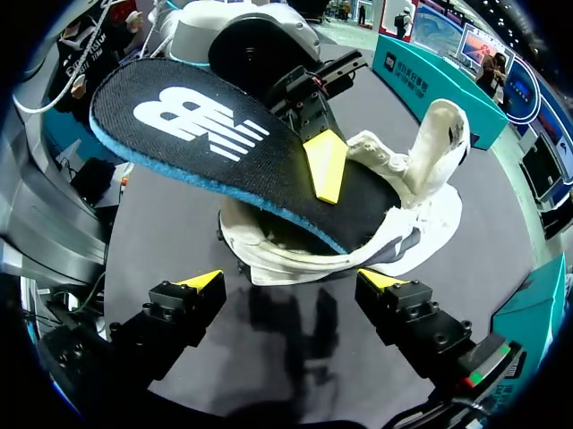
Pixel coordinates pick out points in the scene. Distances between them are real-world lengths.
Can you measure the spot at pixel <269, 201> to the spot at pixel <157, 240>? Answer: 224 millimetres.
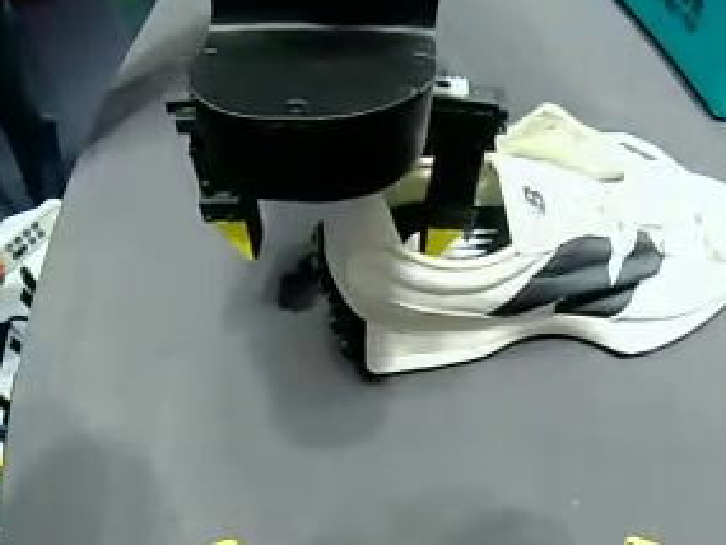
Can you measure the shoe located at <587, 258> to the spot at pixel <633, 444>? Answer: 111 millimetres.
